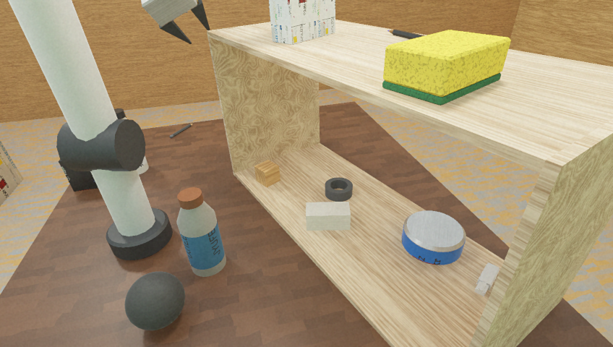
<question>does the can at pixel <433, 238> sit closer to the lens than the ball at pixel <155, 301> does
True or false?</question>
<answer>false</answer>
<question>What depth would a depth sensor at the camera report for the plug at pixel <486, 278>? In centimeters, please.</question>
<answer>42.6 cm</answer>
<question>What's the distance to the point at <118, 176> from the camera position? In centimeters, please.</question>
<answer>44.4 cm</answer>
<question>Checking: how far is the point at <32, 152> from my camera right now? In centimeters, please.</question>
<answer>229.4 cm</answer>
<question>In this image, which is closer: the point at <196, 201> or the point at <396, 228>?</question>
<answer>the point at <196, 201></answer>
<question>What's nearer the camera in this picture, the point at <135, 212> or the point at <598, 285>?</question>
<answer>the point at <135, 212></answer>
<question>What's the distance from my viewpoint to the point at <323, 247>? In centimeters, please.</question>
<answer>49.8 cm</answer>
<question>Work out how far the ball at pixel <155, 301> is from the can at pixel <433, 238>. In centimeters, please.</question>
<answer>36.0 cm</answer>
